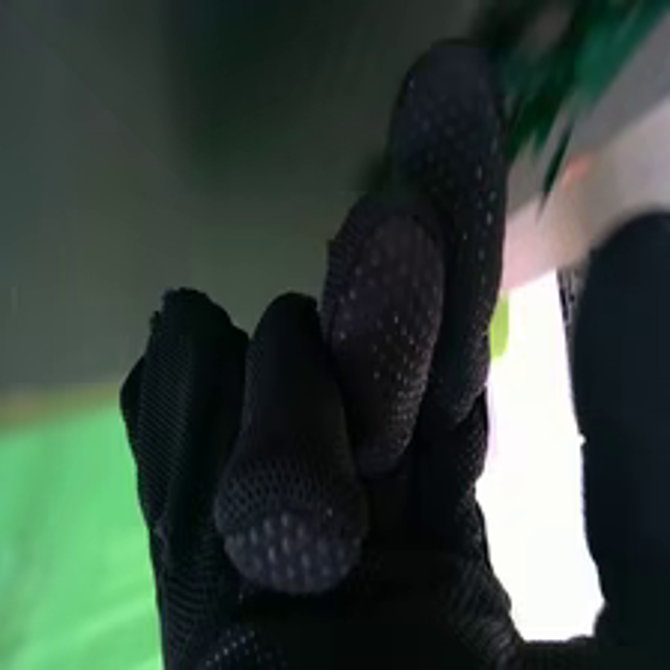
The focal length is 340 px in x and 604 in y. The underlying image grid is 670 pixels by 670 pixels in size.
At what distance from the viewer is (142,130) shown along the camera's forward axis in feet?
0.30

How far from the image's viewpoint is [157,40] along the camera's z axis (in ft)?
0.24

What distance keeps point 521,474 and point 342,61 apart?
2.60 meters

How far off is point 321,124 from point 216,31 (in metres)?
0.04

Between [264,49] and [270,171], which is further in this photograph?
[270,171]

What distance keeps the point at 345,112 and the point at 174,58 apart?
4.8 centimetres

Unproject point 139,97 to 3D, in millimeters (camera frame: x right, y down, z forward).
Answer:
(-50, -33, 83)

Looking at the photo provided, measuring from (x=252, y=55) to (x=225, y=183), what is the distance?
0.04m

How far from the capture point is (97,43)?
0.237ft

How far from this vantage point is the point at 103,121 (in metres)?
0.09

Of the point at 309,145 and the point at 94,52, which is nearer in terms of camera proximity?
the point at 94,52

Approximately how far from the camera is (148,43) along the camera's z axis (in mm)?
75

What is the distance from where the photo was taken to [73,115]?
0.08 metres

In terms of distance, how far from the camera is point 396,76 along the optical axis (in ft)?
0.33

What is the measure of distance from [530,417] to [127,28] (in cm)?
260.5

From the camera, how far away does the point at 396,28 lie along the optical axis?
0.290 ft

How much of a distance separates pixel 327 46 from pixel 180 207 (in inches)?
2.42

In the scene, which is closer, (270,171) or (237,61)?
(237,61)

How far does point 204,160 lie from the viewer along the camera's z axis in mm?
104

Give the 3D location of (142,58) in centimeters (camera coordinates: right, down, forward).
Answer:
(-4.5, -3.5, 7.7)

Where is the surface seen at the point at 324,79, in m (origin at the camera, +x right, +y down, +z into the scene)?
(-0.004, -0.040, 0.094)
